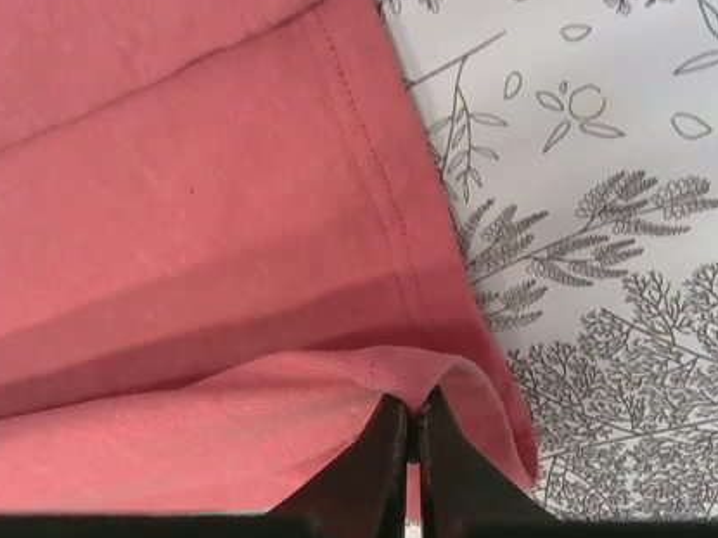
- the spot at (592, 115) observed depth: 16cm
- the spot at (336, 61) camera range: 17cm
- camera depth of the spot at (102, 480): 24cm
- the spot at (448, 518) to the spot at (592, 115) straight line: 11cm
- the spot at (606, 355) depth value: 18cm
- sensor-to-spot at (282, 142) distance: 18cm
- the spot at (448, 518) z distance from camera: 8cm
